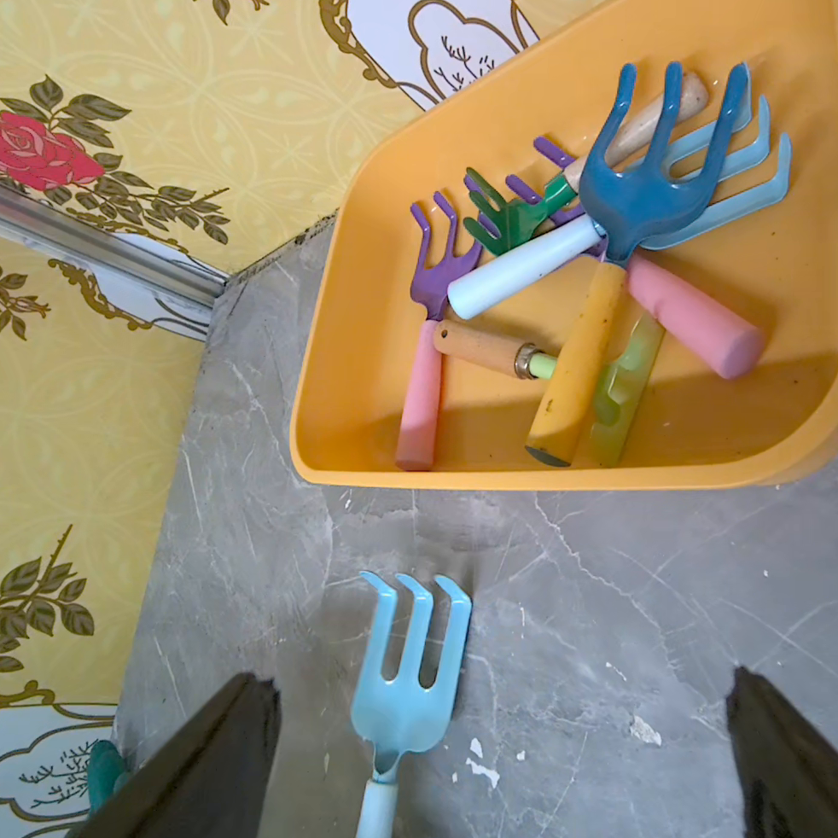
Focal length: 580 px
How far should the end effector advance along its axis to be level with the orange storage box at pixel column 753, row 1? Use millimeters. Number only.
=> 295
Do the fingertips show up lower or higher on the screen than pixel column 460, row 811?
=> higher
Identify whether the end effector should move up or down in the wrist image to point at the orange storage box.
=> up
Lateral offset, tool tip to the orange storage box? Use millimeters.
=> right by 143
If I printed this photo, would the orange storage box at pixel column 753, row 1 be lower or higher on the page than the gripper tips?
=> higher
